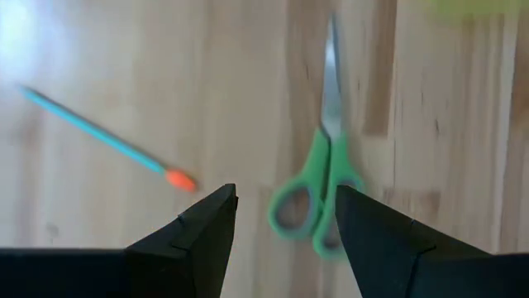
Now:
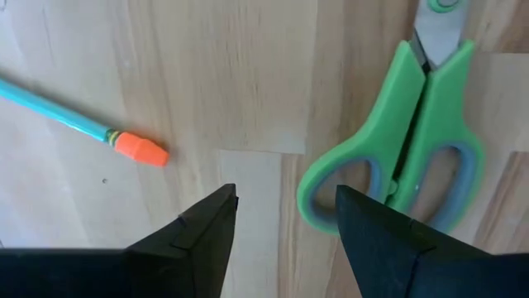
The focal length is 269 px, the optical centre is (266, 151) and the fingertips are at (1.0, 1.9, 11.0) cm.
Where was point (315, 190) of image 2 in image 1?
[279, 207]
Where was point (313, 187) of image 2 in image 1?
[277, 205]
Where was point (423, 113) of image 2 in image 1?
[331, 162]
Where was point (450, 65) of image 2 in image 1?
[339, 138]
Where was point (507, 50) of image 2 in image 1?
[366, 134]
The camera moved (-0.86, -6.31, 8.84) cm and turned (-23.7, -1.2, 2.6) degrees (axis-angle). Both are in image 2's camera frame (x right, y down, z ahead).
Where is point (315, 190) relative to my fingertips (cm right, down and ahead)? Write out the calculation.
Same point in image 1: (279, 207)
Lens distortion: small
With the camera's turn undone = (279, 207) rotated by (23.7, 1.2, -2.6) degrees = (285, 93)
Parallax in y = 93 - 190 = -97 px
Pixels from centre = 93 - 151 = -58 px
Depth = (focal length * move down - pixels from centre * move ahead) / parallax = (269 * (-6.31) - (-58) * 8.84) / (-97) = (-1697.39 - (-512.72)) / (-97) = -1184.67 / (-97) = 12.2 cm
Right of the camera = (x - centre x) * depth / focal length = (315 - 266) * 12.2 / 269 = 2.2 cm
Down from the camera = (y - centre y) * depth / focal length = (190 - 151) * 12.2 / 269 = 1.8 cm
From the fingertips = (right, down, depth) - fingertips = (2.2, 1.8, 12.2) - (1.0, 1.9, 11.0) = (1.2, -0.1, 1.2) cm
Between the fingers? maybe
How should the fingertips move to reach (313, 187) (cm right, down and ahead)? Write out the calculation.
Same point in image 1: (277, 205)
Lens distortion: small
With the camera's turn undone = (277, 205) rotated by (23.7, 1.2, -2.6) degrees = (283, 91)
Parallax in y = 91 - 187 = -96 px
Pixels from centre = 91 - 151 = -60 px
Depth = (focal length * move down - pixels from centre * move ahead) / parallax = (269 * (-6.31) - (-60) * 8.84) / (-96) = (-1697.39 - (-530.4)) / (-96) = -1166.99 / (-96) = 12.2 cm
Right of the camera = (x - centre x) * depth / focal length = (313 - 266) * 12.2 / 269 = 2.1 cm
Down from the camera = (y - centre y) * depth / focal length = (187 - 151) * 12.2 / 269 = 1.6 cm
From the fingertips = (right, down, depth) - fingertips = (2.1, 1.6, 12.2) - (1.0, 1.9, 11.0) = (1.1, -0.3, 1.2) cm
Between the fingers? maybe
